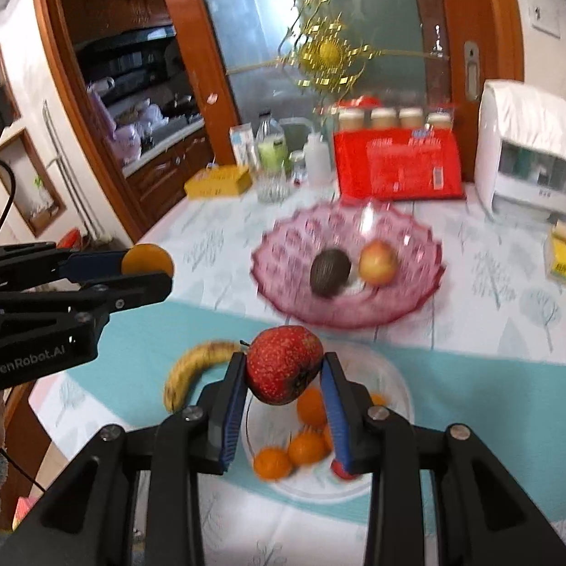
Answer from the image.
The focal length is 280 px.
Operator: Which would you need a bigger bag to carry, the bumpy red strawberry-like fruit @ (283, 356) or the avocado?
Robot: the avocado
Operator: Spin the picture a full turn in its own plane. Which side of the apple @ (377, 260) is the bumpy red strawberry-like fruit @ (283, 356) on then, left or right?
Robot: left
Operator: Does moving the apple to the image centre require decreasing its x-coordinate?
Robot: yes
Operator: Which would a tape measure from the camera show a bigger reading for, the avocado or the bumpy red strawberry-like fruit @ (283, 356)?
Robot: the avocado
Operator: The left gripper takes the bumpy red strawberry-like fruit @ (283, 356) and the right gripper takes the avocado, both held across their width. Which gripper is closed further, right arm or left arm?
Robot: left arm
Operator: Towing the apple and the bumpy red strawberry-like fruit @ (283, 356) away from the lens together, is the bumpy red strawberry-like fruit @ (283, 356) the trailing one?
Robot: yes
